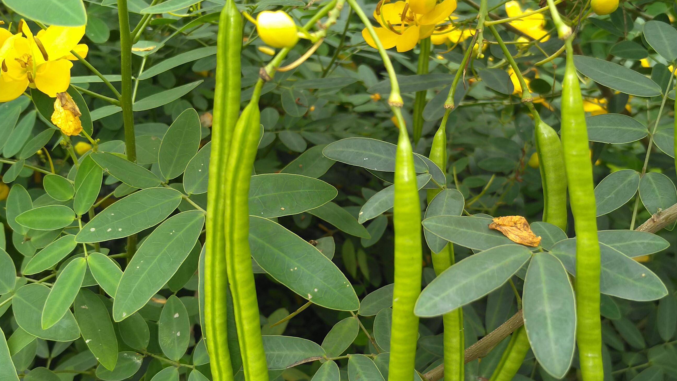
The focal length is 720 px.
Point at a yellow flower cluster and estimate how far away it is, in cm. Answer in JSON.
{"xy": [34, 59], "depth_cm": 38.1}
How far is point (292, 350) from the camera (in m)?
0.361
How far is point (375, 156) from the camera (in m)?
0.354
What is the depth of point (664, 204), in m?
0.371
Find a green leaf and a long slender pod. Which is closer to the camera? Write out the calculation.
Green leaf: pixel (550, 313), depth ~ 26.8 cm
Long slender pod: pixel (551, 174), depth ~ 33.5 cm
Comparison: 26.8 < 33.5
Answer: green leaf
